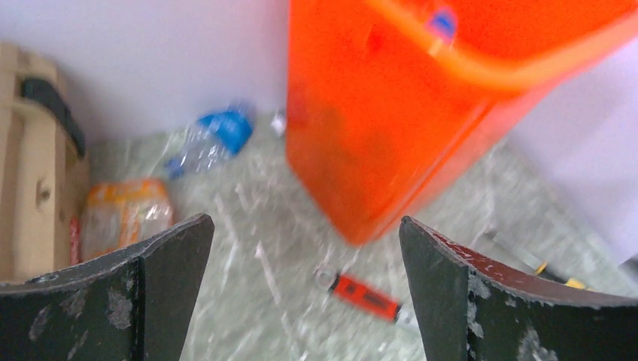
How far in front of the tool tip does the tan toolbox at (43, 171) sit along the tool axis, ignoring sideways offset? 135 millimetres
Is the tan toolbox to the gripper's left or to its right? left
aim check on the orange bin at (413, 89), tolerance 40 millimetres
Reply YES or NO. NO
Determine if the end effector, advanced 180 millimetres along its pointing direction, would still be short of the orange bin. Reply YES or NO. NO
